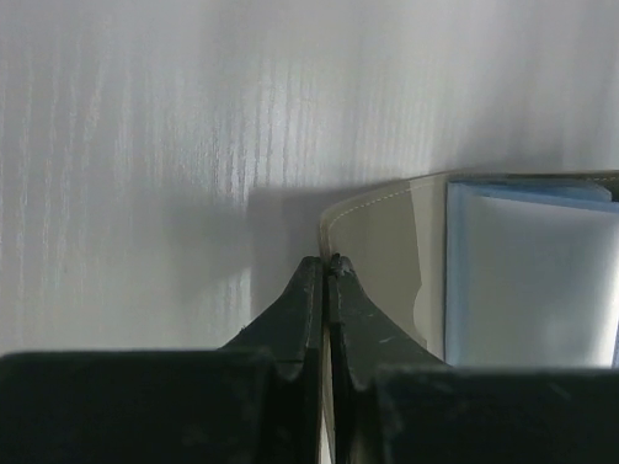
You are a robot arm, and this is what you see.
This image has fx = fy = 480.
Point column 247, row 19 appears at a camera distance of 13.5 centimeters.
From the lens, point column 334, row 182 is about 16.3 centimeters away.
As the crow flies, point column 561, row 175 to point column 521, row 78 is 4.4 centimeters.
